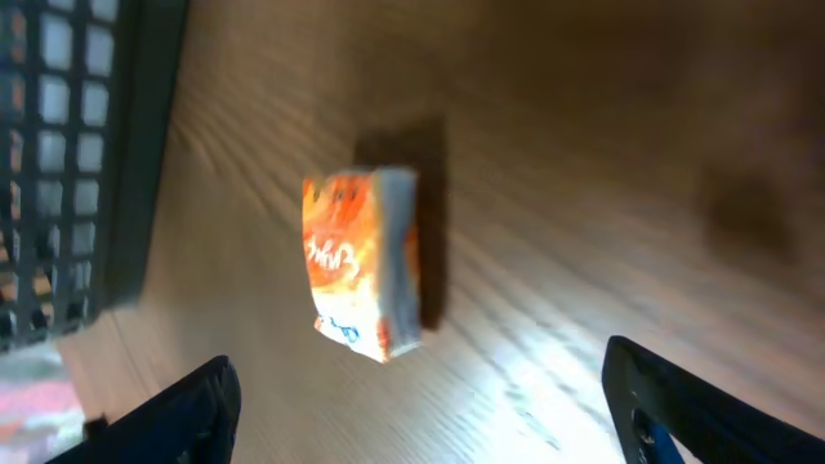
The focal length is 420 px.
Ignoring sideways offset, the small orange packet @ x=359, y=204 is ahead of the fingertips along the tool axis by 3 inches.
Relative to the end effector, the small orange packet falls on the left.
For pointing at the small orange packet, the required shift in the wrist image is up.
